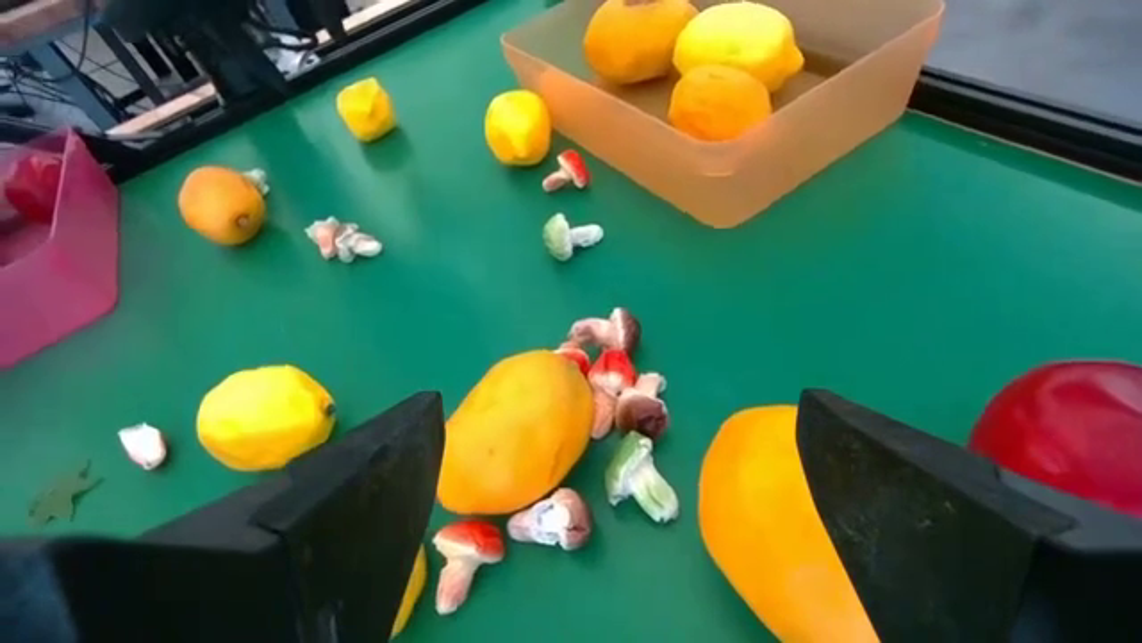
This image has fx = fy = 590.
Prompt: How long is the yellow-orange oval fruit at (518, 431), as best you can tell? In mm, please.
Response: Approximately 78 mm

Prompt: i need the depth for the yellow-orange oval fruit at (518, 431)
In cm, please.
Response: Approximately 23.2 cm

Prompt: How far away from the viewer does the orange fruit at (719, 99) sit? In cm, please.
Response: Approximately 35.5 cm

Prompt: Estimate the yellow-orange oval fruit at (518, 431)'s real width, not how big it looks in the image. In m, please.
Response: Approximately 0.053 m

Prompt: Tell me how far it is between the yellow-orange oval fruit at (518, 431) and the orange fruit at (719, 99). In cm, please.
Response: Approximately 24.4 cm

